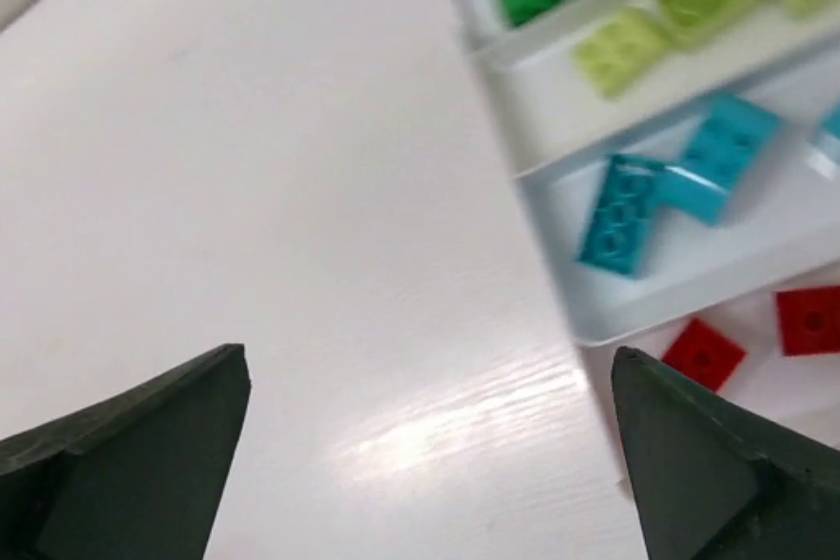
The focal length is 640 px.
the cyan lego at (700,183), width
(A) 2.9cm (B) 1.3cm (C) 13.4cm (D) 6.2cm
(A) 2.9cm

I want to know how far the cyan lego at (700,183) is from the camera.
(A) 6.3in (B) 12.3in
(B) 12.3in

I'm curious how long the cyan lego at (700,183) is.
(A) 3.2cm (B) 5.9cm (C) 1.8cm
(B) 5.9cm

